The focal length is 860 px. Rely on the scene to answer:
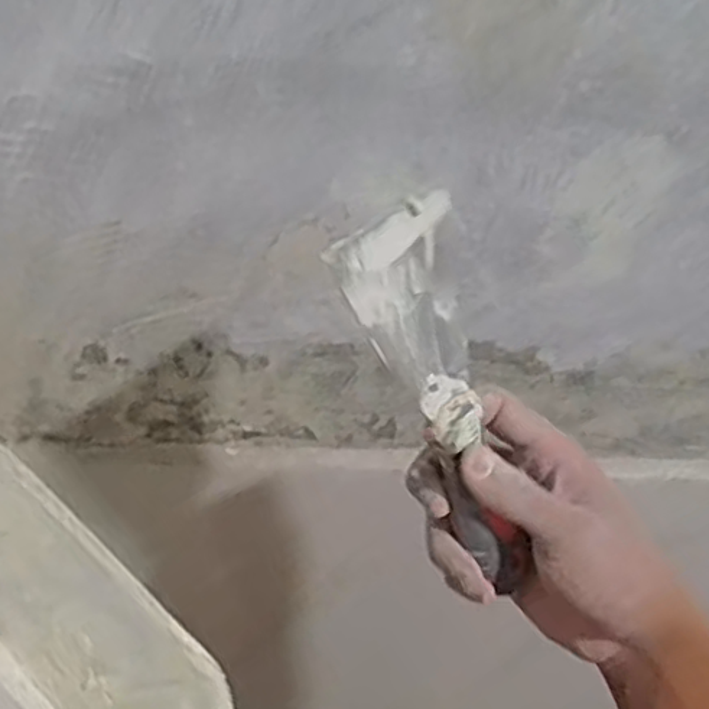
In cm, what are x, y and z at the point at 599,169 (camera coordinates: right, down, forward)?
(13.6, -10.2, 47.6)

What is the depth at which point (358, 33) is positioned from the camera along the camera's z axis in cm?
43.0

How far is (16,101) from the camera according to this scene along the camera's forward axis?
1.473 ft

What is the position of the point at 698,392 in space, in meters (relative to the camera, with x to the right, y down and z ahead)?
(0.238, 0.026, 0.587)

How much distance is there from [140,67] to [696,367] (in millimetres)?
391

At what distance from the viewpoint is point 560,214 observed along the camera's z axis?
495 mm

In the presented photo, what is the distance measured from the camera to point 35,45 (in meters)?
0.432

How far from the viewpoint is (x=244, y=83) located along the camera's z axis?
444 millimetres

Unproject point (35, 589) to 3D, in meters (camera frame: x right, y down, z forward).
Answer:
(-0.143, 0.106, 0.388)

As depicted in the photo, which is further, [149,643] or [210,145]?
[210,145]

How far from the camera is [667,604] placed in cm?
38.8

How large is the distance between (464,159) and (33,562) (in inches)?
11.71

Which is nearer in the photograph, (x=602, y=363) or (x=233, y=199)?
(x=233, y=199)

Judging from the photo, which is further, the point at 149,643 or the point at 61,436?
the point at 61,436

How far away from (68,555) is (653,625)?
0.868 feet

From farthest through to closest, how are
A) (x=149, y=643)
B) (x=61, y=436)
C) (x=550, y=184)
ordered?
(x=61, y=436) > (x=550, y=184) > (x=149, y=643)

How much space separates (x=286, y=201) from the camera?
1.607ft

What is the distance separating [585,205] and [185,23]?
23.4 centimetres

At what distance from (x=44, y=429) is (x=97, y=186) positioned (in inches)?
7.63

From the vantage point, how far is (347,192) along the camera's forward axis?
0.488 metres

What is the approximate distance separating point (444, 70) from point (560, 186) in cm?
9.6

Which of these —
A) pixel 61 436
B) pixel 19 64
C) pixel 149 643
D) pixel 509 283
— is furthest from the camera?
pixel 61 436

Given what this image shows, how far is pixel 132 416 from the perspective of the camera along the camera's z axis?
59.8 centimetres
